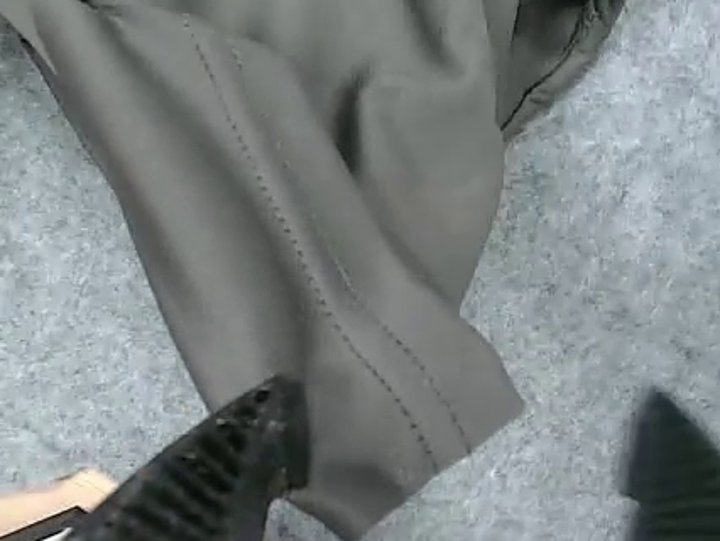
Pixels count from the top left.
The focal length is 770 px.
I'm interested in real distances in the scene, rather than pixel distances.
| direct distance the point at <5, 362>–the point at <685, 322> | 9.2 in |
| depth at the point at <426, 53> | 8.6 in |
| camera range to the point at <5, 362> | 9.9 in |
